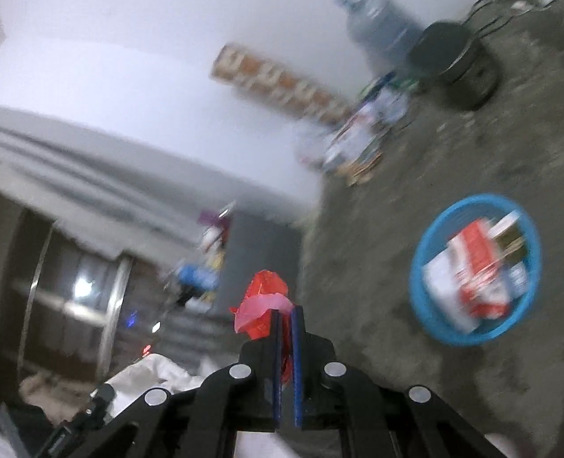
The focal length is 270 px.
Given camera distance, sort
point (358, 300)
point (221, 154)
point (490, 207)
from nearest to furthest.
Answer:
point (490, 207) → point (358, 300) → point (221, 154)

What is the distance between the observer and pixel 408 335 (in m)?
0.679

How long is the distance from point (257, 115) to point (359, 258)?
3.252ft

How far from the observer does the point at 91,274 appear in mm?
2212

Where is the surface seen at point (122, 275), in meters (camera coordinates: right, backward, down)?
(-1.526, -2.274, 0.416)

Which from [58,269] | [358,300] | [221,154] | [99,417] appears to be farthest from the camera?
[58,269]

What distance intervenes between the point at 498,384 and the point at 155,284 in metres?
2.570

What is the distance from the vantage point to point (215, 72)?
115.5cm

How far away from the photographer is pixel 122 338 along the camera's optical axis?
2.097m

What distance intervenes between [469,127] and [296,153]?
91.6 centimetres

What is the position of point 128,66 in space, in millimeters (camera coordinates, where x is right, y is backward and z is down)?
(-866, -1186, -950)

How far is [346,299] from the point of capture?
99.3cm

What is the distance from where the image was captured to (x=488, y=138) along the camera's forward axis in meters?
0.598

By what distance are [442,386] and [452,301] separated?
29.9 cm

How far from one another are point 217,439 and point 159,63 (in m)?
1.748

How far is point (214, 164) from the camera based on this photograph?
129.0cm

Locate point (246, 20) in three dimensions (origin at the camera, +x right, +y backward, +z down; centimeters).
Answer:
(-17.1, -103.2, -100.8)

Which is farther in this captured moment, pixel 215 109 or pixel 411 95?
pixel 215 109

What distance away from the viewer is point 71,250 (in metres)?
2.166

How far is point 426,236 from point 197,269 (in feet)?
3.220

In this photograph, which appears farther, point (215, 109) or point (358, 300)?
point (215, 109)

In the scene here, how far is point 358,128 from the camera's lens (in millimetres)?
1109

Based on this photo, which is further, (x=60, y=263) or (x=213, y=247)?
(x=60, y=263)
